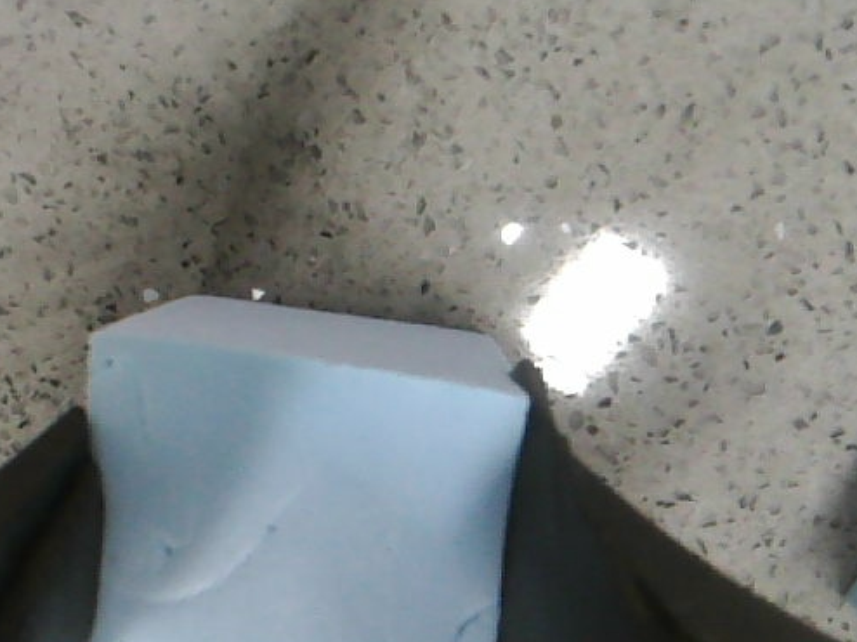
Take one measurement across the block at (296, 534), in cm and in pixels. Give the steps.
Real size ≈ 5.0 cm
Opposite edges: (108, 518), (501, 552)
Size in the image = √((501 − 108)² + (552 − 518)²) = 394 px
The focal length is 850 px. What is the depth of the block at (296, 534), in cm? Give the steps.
Distance from the camera = focal length × real size / size in the image = 850 × 5.0 / 394 = 10.8 cm
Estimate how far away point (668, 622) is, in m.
0.07
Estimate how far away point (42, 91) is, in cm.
17.1
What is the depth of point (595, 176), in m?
0.16
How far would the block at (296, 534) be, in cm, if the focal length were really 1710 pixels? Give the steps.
Distance from the camera = focal length × real size / size in the image = 1710 × 5.0 / 394 = 21.7 cm
